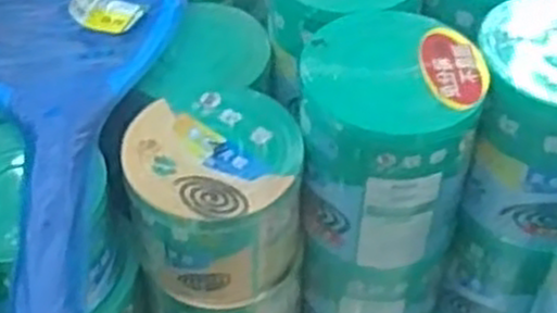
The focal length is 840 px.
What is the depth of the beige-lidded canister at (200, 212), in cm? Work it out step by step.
Edges: (210, 91), (210, 308)
True size: about 17.3 cm
Size in pixels = 308 - 91 = 217 px
Distance = focal length * true size / size in pixels = 840 * 17.3 / 217 = 67.0 cm
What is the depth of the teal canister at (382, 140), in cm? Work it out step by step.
Edges: (393, 11), (393, 270)
True size: about 21.1 cm
Size in pixels = 270 - 11 = 259 px
Distance = focal length * true size / size in pixels = 840 * 21.1 / 259 = 68.4 cm
